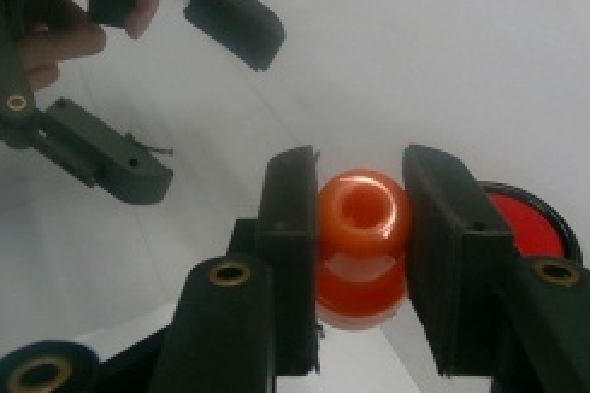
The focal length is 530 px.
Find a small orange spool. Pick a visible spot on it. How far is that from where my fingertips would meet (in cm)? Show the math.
Where the fingertips would meet: at (355, 191), depth ~ 11.2 cm
Small orange spool: at (362, 201), depth ~ 9.7 cm
Ahead = object depth - fingertip depth = 9.7 - 11.2 = -1.5 cm
Right of the fingertips ~ 0.0 cm
Down from the fingertips ~ 0.1 cm
Distance = sqrt(ahead**2 + right**2 + down**2) = sqrt((-1.5)**2 + 0.0**2 + 0.1**2) = 1.5 cm
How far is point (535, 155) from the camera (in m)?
0.26
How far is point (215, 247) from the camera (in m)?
0.24
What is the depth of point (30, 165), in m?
0.29
